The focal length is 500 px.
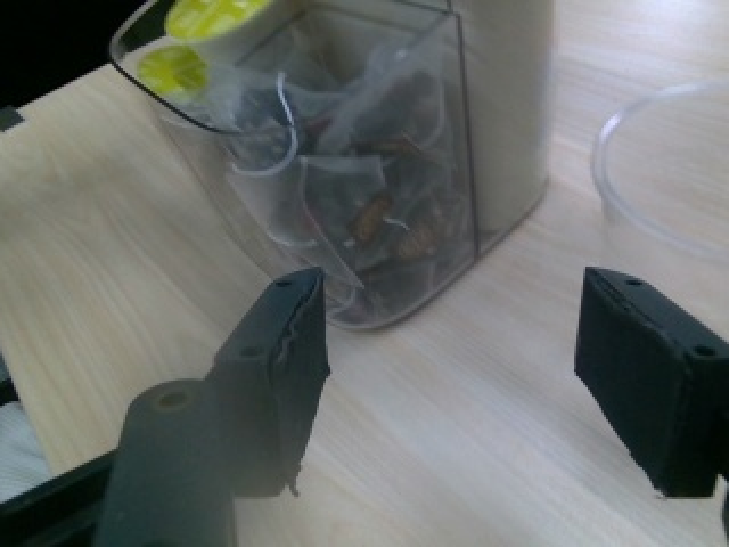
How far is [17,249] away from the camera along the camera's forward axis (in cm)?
33.8

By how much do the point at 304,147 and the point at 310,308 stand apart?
0.278ft

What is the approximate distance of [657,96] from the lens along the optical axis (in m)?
0.284

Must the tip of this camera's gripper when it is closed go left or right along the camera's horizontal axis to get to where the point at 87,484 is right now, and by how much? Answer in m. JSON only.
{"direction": "left", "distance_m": 0.053}

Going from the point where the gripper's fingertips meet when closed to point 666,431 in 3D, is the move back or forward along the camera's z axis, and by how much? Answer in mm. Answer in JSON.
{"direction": "back", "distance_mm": 41}

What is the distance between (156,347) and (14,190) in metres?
0.231

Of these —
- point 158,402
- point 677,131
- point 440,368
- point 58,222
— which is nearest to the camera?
point 158,402

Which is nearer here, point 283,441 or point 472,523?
point 283,441

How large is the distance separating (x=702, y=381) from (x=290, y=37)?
200mm

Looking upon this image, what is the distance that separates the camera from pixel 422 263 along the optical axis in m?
0.210

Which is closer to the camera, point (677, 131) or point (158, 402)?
point (158, 402)

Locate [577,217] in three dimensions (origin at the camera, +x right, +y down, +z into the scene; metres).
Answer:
(0.107, -0.028, 0.240)

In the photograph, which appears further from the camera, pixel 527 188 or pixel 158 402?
pixel 527 188

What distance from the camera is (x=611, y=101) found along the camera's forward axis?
0.953 feet

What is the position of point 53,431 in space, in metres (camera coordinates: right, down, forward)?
(-0.140, 0.072, 0.236)

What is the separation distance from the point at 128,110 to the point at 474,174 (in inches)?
13.95

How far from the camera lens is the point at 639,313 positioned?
79 mm

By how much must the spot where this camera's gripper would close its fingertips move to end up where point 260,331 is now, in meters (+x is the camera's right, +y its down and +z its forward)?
(-0.035, 0.003, -0.031)

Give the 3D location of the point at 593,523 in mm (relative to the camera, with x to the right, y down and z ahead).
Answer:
(76, 83, 158)

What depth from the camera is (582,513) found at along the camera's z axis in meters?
0.160

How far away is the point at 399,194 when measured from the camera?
18.4 cm

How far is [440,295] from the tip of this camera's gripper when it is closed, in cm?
12.3

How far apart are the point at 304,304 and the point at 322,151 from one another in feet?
0.285

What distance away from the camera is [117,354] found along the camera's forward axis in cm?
25.6

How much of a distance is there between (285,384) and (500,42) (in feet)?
0.474

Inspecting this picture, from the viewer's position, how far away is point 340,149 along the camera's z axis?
16.6 centimetres

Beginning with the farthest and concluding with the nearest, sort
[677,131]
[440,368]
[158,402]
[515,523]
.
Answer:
[677,131] > [440,368] > [515,523] > [158,402]
